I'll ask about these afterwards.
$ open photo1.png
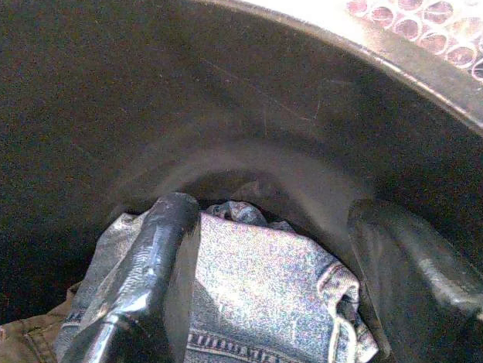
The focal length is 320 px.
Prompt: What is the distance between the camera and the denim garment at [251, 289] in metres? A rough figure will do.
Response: Approx. 0.21 meters

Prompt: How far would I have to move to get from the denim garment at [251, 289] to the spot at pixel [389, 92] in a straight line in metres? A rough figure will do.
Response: Approx. 0.16 meters

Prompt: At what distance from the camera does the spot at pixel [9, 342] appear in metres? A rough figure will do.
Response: Approx. 0.21 meters

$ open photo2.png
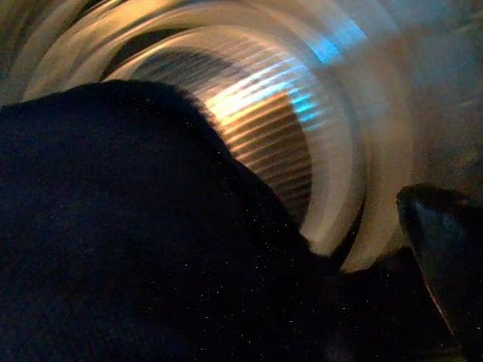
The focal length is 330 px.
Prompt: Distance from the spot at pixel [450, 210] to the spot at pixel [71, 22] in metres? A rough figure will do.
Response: Approx. 0.43 meters

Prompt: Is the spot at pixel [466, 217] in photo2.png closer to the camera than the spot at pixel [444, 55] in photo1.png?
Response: Yes

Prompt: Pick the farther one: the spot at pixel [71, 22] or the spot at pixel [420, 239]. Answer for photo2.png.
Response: The spot at pixel [71, 22]

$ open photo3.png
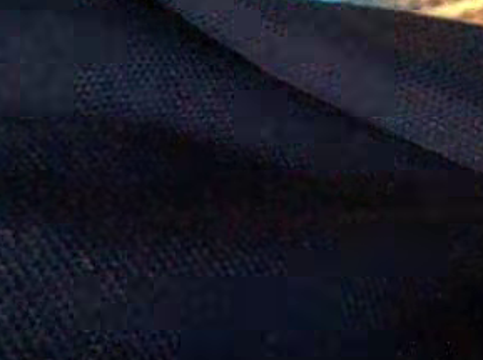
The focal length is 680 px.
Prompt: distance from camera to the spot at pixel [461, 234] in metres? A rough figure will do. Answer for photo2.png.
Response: Approx. 0.07 meters

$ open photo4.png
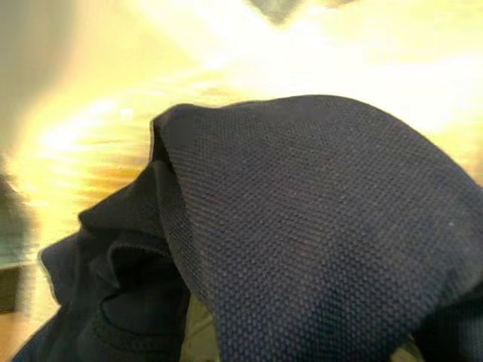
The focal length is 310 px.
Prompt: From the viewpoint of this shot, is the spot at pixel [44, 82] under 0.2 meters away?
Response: Yes

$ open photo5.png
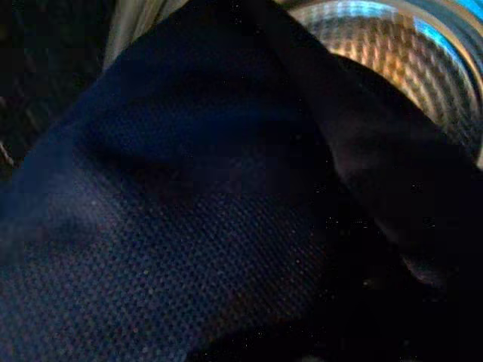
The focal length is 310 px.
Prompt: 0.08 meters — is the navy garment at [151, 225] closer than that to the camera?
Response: Yes

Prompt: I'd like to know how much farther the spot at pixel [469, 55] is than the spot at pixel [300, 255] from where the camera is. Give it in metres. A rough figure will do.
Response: Approx. 0.26 meters

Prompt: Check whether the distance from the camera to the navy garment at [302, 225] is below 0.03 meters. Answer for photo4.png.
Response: No

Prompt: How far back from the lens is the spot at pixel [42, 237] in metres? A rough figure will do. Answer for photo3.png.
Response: Approx. 0.07 meters

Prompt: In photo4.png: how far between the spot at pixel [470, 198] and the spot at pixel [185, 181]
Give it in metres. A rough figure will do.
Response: Approx. 0.06 meters

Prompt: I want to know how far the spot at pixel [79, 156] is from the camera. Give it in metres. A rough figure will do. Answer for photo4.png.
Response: Approx. 0.16 meters

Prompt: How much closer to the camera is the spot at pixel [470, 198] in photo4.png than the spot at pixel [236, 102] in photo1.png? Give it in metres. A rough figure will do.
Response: 0.07 meters

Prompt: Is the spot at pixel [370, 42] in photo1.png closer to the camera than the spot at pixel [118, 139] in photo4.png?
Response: Yes

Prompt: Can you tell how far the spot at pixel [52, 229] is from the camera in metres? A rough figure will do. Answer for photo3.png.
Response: Approx. 0.07 meters

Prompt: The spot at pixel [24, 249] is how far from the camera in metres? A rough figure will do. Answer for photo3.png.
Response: Approx. 0.07 meters

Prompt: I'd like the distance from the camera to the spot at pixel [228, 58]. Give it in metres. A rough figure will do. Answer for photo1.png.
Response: Approx. 0.10 meters

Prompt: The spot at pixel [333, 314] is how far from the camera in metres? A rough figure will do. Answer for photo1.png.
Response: Approx. 0.19 meters

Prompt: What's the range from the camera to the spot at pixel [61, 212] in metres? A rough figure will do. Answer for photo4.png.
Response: Approx. 0.17 meters

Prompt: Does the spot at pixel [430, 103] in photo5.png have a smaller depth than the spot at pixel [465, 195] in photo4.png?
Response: No

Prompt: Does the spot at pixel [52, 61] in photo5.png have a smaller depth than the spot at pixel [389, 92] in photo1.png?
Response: No

